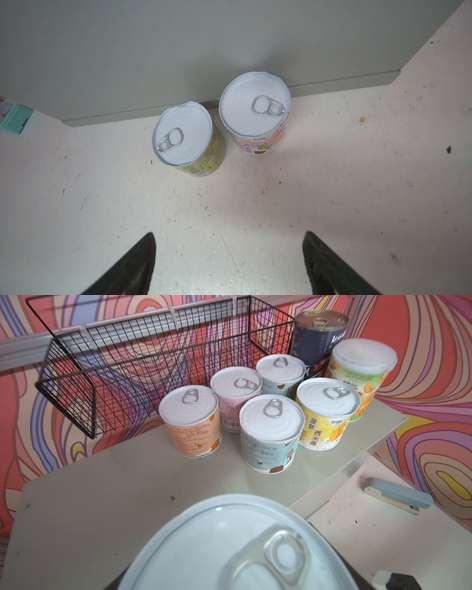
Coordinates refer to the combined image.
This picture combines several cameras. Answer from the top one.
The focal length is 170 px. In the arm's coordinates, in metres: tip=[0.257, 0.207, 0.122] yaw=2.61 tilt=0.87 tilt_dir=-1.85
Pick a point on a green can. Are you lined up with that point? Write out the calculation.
Green can: pixel (184, 135)
Going straight down, the gripper lands at: (251, 227)
Gap right in the image ≈ -0.062 m
Gap up in the image ≈ 0.092 m
Image right, in the arm's axes = (cos(yaw), sin(yaw)) = (cos(2.61), sin(2.61)) = (-0.862, 0.507)
Image up, in the arm's axes = (-sin(yaw), cos(yaw)) = (-0.507, -0.862)
Move = gap right · image right + gap up · image up = -0.062 · (-0.862, 0.507) + 0.092 · (-0.507, -0.862) = (0.007, -0.111) m
Goal = tip + move = (0.257, 0.207) + (0.007, -0.111) = (0.264, 0.096) m
Distance to move = √(0.007² + (-0.111)²) = 0.111 m
Lined up (within 0.02 m)? 0.111 ≥ 0.02, so no
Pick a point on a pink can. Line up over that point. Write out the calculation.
Pink can: pixel (255, 107)
Going straight down, the gripper lands at: (251, 227)
Gap right in the image ≈ 0.019 m
Gap up in the image ≈ 0.112 m
Image right, in the arm's axes = (cos(yaw), sin(yaw)) = (cos(2.61), sin(2.61)) = (-0.862, 0.507)
Image up, in the arm's axes = (-sin(yaw), cos(yaw)) = (-0.507, -0.862)
Move = gap right · image right + gap up · image up = 0.019 · (-0.862, 0.507) + 0.112 · (-0.507, -0.862) = (-0.073, -0.087) m
Goal = tip + move = (0.257, 0.207) + (-0.073, -0.087) = (0.184, 0.120) m
Distance to move = √((-0.073)² + (-0.087)²) = 0.114 m
Lined up to begin with (within 0.02 m)? 0.114 ≥ 0.02, so no
